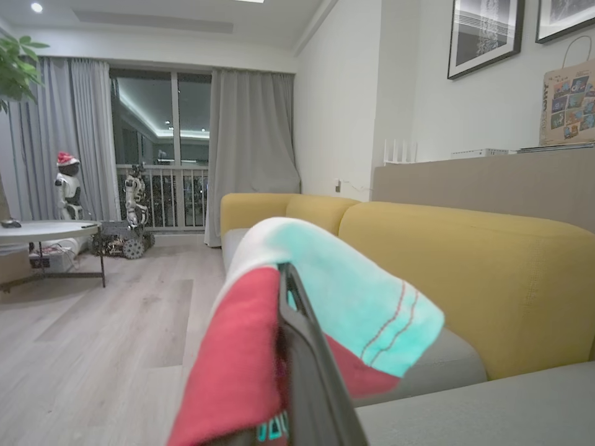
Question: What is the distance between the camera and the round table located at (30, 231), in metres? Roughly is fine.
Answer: 1.82 m

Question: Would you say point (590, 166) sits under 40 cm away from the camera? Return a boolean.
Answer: false

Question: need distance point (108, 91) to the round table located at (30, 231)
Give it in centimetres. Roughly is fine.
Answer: 209 cm

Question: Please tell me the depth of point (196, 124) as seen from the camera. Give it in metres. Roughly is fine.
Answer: 3.79 m

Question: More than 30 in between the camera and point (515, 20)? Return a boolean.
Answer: true

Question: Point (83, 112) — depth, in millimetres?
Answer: 3124 mm

